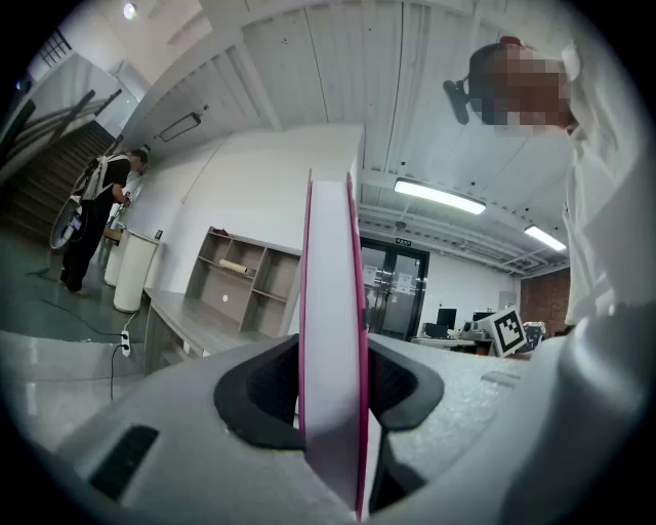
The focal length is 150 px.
[request] Which is closest to the camera between point (272, 188) and point (418, 248)?
[reply] point (272, 188)
[request] How far from the camera would you say point (461, 299) is in centimetres? Leave out the unit.
[reply] 295
[request] What's the range from the camera to point (397, 124) in centimetres? Leave out the unit.
[reply] 121
[request] Please estimate how far point (397, 124) lies from point (312, 350). [centimetres] Leave out the unit.
[reply] 200
[request] i need the depth for point (382, 351)
[centimetres] Leave out the unit.
[reply] 7
[request] Along the optical axis, what's the offset from point (312, 350) to point (262, 123) in centimetres? Leave out the unit.
[reply] 141
